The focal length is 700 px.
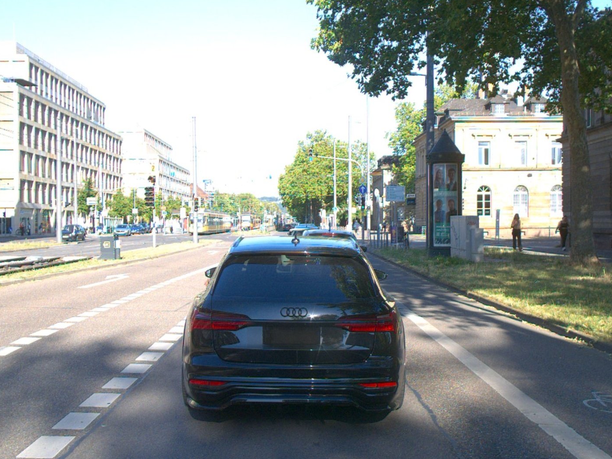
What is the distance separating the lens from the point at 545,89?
81.9 ft

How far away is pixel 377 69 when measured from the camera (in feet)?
71.5

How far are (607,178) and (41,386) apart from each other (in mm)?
29749

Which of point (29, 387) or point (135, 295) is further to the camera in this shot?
point (135, 295)

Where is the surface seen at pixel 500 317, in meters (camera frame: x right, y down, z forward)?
(3.40, 1.48, 12.37)

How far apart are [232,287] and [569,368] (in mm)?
4439

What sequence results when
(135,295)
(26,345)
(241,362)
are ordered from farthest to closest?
(135,295), (26,345), (241,362)

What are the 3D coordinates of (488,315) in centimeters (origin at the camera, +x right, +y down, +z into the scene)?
(331, 148, 1279)

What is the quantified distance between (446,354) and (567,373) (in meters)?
1.53

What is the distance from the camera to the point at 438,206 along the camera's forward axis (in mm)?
30287

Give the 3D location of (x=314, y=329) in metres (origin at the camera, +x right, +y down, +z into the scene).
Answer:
(0.06, 0.71, 5.22)

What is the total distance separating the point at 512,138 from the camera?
63938mm

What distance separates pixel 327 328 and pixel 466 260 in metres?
20.3

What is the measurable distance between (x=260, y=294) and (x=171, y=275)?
1613 centimetres

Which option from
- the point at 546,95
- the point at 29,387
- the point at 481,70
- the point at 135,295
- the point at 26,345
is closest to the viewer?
the point at 29,387

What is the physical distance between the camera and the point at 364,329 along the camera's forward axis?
5.26m

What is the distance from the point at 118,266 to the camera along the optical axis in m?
24.6

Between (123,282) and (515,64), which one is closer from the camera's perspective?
(123,282)

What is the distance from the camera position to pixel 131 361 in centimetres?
808

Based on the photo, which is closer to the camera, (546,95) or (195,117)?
(546,95)

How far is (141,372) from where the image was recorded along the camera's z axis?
7.48m

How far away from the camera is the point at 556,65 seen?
2155 centimetres

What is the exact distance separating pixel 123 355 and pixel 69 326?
7.93 feet
